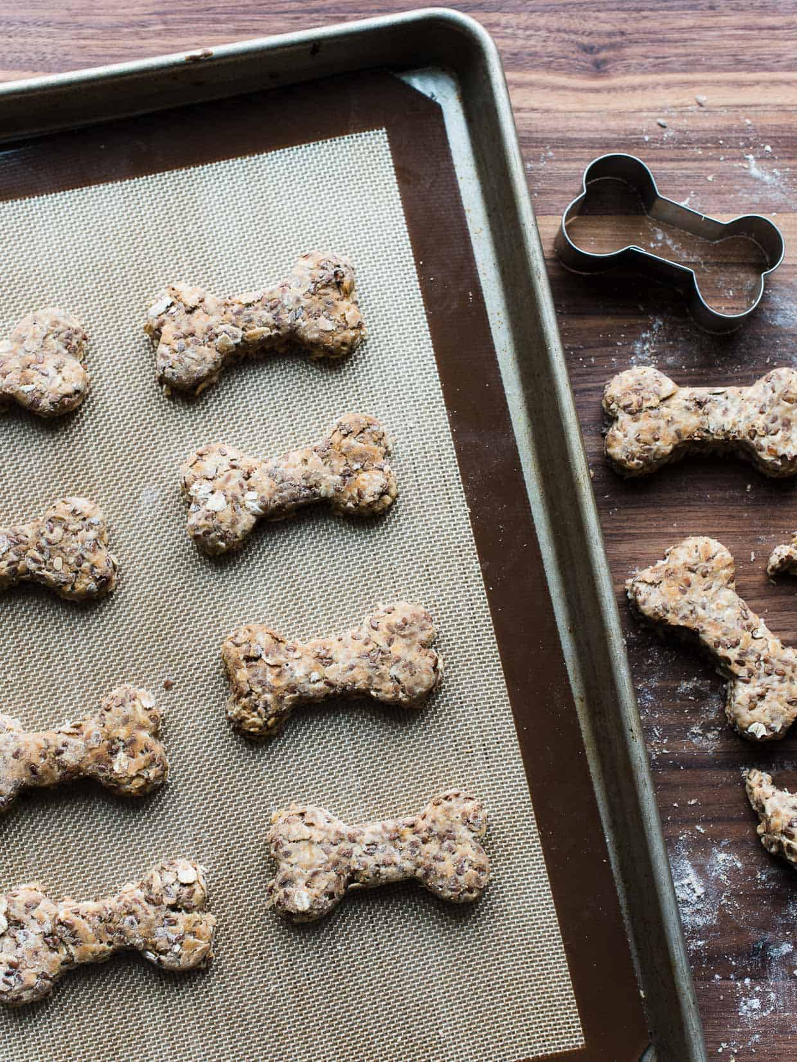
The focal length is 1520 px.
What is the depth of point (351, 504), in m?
0.597
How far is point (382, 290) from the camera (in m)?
0.621
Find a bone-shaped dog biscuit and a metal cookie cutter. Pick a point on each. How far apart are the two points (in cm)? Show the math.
Bone-shaped dog biscuit: at (375, 854), depth ≈ 58.0 cm
Metal cookie cutter: at (677, 221), depth ≈ 64.6 cm
Difference in the image plane ≈ 28.5 cm
Depth difference = 64.6 − 58.0 = 6.6 cm
Straight-line distance = √(difference in the image plane² + depth difference²) = √(28.5² + 6.6²) = 29.3 cm
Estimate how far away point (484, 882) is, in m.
0.582
